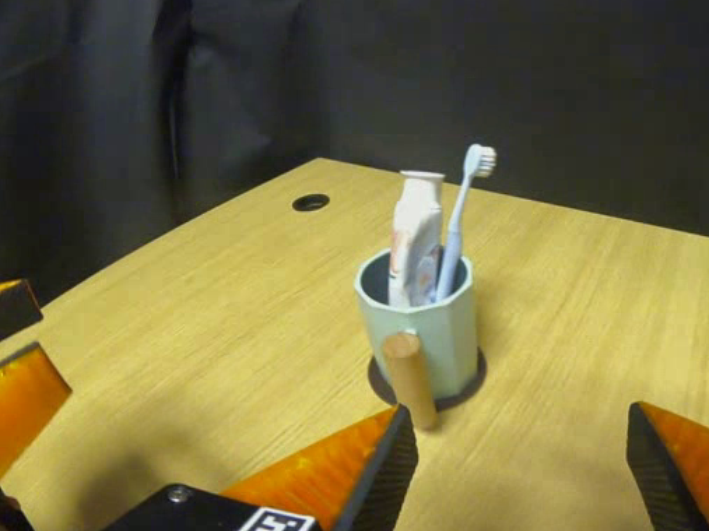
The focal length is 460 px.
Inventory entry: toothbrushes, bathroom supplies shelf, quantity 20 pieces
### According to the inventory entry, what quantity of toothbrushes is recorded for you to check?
20 pieces

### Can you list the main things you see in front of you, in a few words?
Cup, toothbrush, white tube, dark coaster, wooden table

### Need depth of the toothbrush @ (459,213) from the camera.
29.2 cm

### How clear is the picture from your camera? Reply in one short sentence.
The picture is a little soft and grainy, but the scene is lit well enough to make out.

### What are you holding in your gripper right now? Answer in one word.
Nothing

